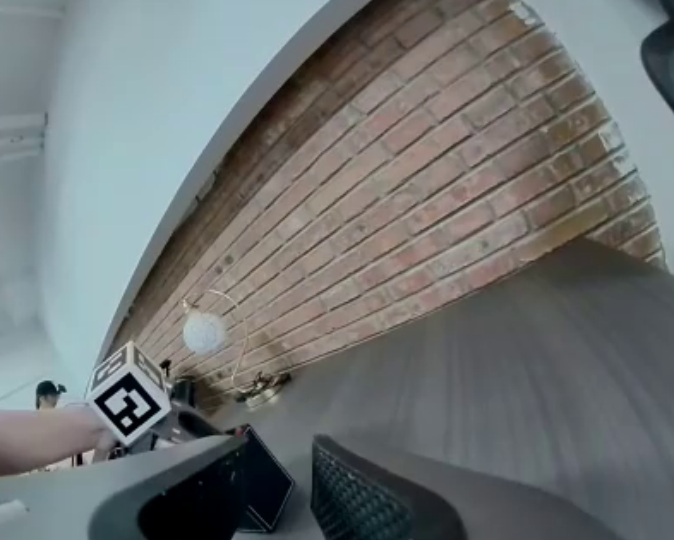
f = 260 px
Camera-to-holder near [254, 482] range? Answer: 237 mm
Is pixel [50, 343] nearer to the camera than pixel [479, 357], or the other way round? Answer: Pixel [479, 357]
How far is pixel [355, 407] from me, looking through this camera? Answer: 421 mm
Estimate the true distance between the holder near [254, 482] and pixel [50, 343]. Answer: 3865 mm
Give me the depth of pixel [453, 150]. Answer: 542 mm
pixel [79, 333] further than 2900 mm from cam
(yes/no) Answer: No
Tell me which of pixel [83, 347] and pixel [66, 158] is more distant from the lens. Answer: Pixel [83, 347]
